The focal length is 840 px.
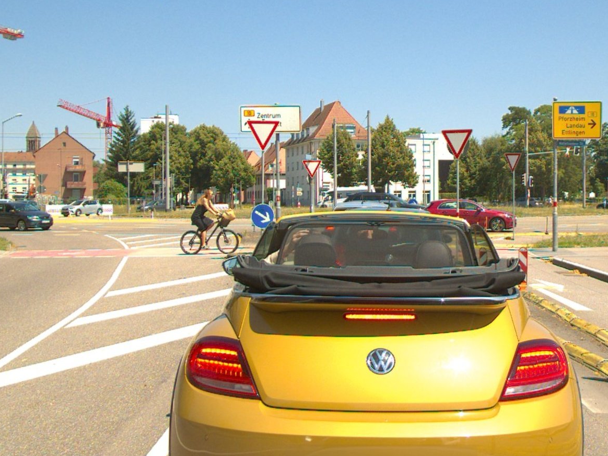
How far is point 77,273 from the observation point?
1947cm

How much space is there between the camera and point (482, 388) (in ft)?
10.5

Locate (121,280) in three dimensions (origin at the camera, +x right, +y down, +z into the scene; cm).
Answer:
(-360, 99, 1726)

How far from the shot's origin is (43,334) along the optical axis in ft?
34.3

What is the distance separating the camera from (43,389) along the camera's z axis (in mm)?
7223

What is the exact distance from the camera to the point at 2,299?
1463cm

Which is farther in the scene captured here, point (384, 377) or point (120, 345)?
point (120, 345)

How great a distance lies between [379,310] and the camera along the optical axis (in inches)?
134

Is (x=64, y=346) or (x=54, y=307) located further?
(x=54, y=307)

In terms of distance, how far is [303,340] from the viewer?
3.40 m

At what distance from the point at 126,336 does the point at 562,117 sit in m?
18.6

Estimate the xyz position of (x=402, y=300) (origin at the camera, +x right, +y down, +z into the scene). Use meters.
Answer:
(0.41, 0.28, 3.49)

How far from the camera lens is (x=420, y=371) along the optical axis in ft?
10.6

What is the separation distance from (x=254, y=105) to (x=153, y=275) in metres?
8.71

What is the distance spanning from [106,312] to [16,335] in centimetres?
195

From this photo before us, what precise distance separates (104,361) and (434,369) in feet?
18.3

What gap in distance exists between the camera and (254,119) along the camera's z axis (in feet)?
83.5

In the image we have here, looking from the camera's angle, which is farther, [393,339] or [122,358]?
[122,358]

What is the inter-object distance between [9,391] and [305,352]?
4660 millimetres

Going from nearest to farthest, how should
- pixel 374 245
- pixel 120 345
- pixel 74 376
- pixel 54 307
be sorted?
pixel 374 245 < pixel 74 376 < pixel 120 345 < pixel 54 307

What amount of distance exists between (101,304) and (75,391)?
6.33 meters

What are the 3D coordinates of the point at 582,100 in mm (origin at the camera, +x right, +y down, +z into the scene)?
(8447, -3688, 24927)

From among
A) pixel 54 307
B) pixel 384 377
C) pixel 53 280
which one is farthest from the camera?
pixel 53 280
